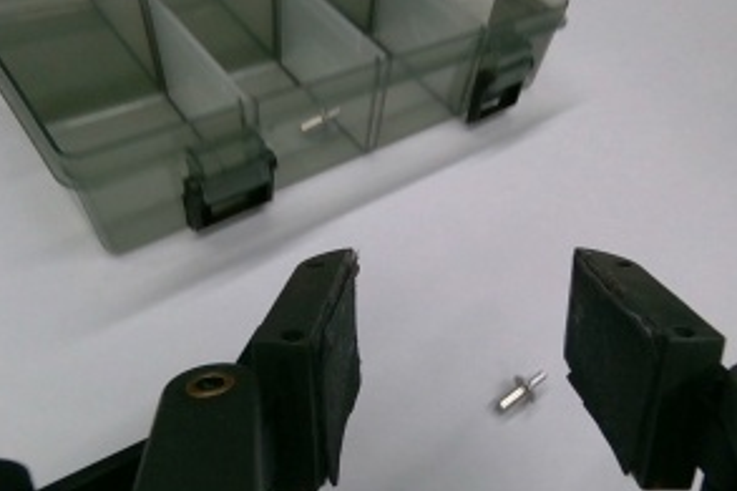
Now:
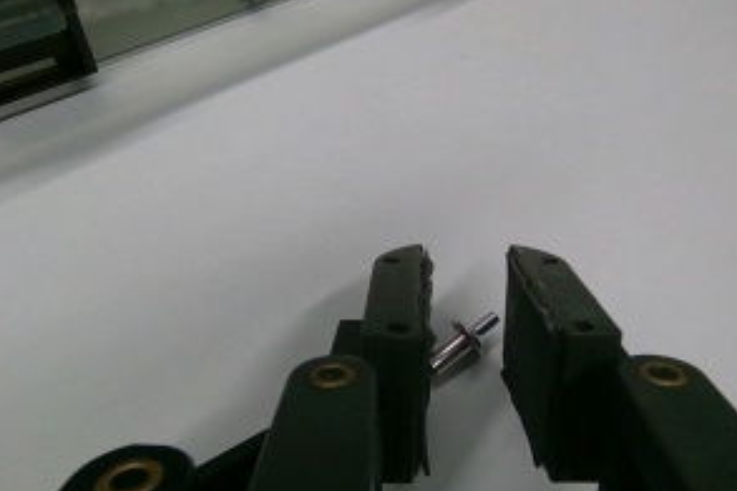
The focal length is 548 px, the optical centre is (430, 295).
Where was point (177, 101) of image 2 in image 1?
[320, 220]
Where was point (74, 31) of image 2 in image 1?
[270, 181]
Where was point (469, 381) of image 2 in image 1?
[525, 420]
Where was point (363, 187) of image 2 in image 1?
[448, 283]
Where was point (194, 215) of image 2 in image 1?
hidden
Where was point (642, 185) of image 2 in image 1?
hidden
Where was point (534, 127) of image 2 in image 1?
[565, 240]
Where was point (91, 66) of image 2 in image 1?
[269, 197]
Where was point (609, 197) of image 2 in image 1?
hidden
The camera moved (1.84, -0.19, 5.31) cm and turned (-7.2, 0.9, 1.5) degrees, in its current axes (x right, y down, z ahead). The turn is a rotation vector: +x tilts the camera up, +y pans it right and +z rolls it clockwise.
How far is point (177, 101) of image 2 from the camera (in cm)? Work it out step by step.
Match in image 1: (320, 220)
Lens distortion: small
Corrected for the turn = (320, 220) rotated by (7.2, -0.9, -1.5) degrees = (305, 151)
Parallax in x = 305 - 177 = 128 px
Pixels from centre = 305 - 430 = -125 px
Depth = (focal length * move right - pixels from centre * move ahead) / parallax = (548 * 1.84 - (-125) * 5.31) / 128 = (1008.32 - (-663.75)) / 128 = 1672.07 / 128 = 13.1 cm
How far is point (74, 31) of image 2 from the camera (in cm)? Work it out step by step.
Match in image 1: (270, 181)
Lens distortion: small
Corrected for the turn = (270, 181) rotated by (7.2, -0.9, -1.5) degrees = (251, 111)
Parallax in x = 251 - 74 = 177 px
Pixels from centre = 251 - 430 = -179 px
Depth = (focal length * move right - pixels from centre * move ahead) / parallax = (548 * 1.84 - (-179) * 5.31) / 177 = (1008.32 - (-950.49)) / 177 = 1958.81 / 177 = 11.1 cm
